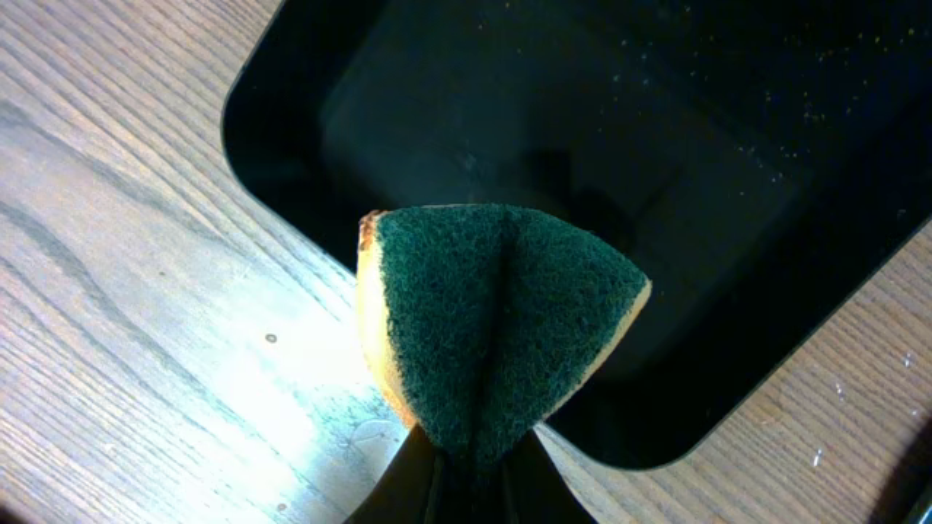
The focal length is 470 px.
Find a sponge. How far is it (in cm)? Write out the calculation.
Location: (503, 299)
Endpoints: (390, 403), (545, 214)
Apparent size = sqrt((545 - 390)^2 + (403 - 214)^2) = 244 px
Actual size ≈ 4.8 cm
Distance = focal length * actual size / apparent size = 470 * 4.8 / 244 = 9.2 cm
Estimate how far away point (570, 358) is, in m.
0.081
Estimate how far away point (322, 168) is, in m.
0.188
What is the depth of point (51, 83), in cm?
19.7
